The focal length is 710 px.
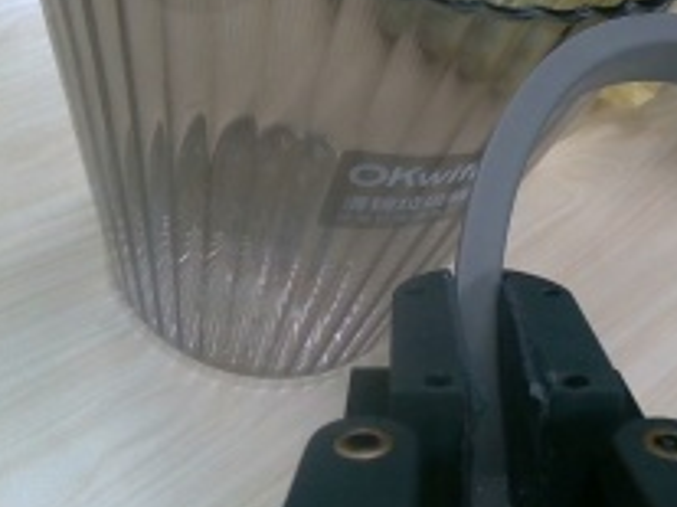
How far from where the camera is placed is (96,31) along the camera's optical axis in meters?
0.181

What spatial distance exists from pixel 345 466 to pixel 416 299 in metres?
0.038

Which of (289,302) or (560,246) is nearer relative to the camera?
(289,302)

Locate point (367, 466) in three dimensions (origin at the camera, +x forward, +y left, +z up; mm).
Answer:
(67, -3, -20)

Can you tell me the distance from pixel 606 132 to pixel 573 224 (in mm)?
97

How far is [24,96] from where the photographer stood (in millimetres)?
411

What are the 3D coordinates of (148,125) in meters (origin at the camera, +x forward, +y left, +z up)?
(0.202, 0.051, 0.035)

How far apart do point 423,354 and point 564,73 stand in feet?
0.251

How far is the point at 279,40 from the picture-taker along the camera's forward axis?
0.501 ft

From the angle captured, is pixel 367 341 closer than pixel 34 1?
Yes

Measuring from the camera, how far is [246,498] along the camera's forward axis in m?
0.327

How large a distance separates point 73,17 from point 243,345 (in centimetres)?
16.5

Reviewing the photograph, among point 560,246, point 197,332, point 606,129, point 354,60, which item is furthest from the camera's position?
point 606,129

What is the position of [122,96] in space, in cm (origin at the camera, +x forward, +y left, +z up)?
(19.7, 5.7, 4.1)

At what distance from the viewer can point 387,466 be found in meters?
0.067

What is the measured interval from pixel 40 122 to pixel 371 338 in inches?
8.55

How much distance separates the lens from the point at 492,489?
0.089 m

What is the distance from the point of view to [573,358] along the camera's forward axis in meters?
0.080

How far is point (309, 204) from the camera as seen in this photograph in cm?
20.9

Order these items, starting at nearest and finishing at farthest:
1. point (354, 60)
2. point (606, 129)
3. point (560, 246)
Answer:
point (354, 60)
point (560, 246)
point (606, 129)

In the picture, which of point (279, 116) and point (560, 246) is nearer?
point (279, 116)

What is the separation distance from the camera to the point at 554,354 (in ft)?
0.266

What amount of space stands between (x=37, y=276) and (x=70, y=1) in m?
0.208
